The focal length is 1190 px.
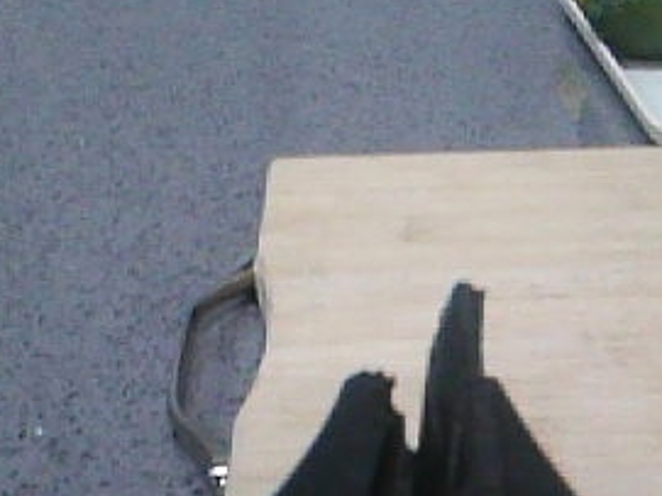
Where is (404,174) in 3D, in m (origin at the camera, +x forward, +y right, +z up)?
(0.413, 0.025, 0.025)

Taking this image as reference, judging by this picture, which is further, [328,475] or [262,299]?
[262,299]

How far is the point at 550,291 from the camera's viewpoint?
337mm

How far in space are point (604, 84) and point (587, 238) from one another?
0.631 ft

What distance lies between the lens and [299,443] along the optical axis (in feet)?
0.908

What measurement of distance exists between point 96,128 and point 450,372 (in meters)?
0.405

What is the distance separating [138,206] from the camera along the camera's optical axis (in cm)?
43.5

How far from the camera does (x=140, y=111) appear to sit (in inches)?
20.64

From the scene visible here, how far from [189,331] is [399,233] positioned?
0.236ft

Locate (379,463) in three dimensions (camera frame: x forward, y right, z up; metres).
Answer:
(0.104, 0.004, -0.018)

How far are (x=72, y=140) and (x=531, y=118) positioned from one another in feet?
0.623

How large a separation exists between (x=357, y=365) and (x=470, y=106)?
0.237 meters

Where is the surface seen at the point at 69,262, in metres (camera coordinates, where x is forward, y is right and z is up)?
(0.398, -0.084, -0.004)

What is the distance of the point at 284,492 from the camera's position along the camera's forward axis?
9.7cm

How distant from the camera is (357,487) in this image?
0.317ft

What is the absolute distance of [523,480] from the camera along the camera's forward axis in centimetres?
9.7

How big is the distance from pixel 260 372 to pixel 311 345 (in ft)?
0.055

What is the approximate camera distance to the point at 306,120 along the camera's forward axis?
509 mm

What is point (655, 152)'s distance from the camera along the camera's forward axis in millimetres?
424
